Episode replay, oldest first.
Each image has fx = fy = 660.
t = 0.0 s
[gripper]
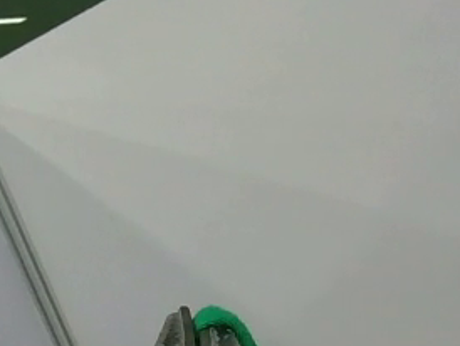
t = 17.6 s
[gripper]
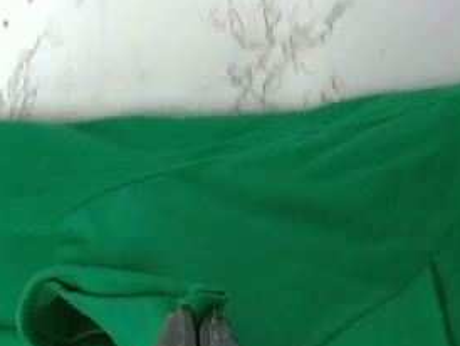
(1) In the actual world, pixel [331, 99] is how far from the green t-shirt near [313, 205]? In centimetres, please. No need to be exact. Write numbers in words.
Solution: Five centimetres.
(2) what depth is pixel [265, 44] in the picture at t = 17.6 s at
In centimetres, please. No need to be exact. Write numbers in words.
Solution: Thirty-three centimetres.
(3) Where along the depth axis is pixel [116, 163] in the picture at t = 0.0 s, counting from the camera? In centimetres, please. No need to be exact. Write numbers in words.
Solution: One hundred six centimetres.
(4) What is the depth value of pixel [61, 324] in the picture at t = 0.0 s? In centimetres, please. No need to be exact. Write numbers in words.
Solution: One hundred twenty centimetres.
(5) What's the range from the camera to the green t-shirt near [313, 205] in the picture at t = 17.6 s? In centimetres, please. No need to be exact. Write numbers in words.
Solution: Thirty centimetres.
